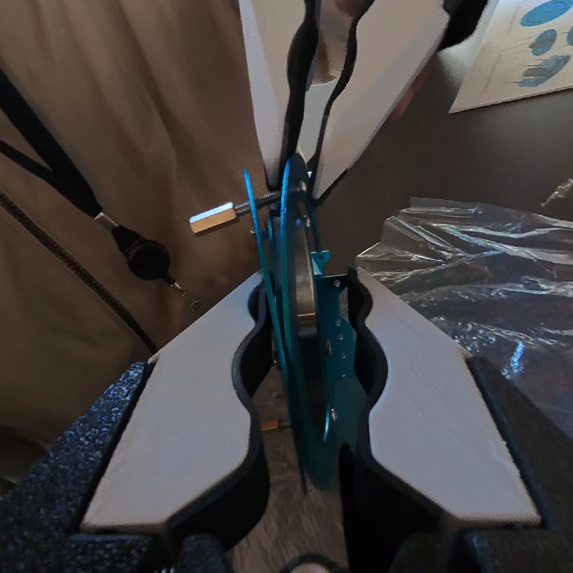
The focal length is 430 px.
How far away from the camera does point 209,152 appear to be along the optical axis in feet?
1.167

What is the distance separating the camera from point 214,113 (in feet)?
1.177

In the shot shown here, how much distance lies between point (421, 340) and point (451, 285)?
131mm

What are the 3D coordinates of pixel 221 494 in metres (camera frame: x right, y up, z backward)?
(-0.010, -0.033, -0.066)

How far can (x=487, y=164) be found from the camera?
0.883ft

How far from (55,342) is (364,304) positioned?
10.96 inches

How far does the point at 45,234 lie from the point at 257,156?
0.570 ft

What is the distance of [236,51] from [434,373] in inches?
14.03

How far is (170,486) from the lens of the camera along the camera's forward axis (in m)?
0.067

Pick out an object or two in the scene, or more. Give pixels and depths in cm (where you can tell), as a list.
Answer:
- silver standoff (212,221): 14.3 cm
- small brass standoff (272,426)

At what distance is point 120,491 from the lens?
2.63 inches

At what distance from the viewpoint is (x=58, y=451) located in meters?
0.074

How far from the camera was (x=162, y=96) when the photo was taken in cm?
33.7

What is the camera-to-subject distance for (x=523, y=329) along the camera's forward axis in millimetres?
178

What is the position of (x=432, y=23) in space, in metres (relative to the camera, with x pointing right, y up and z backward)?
(0.042, 0.074, -0.125)
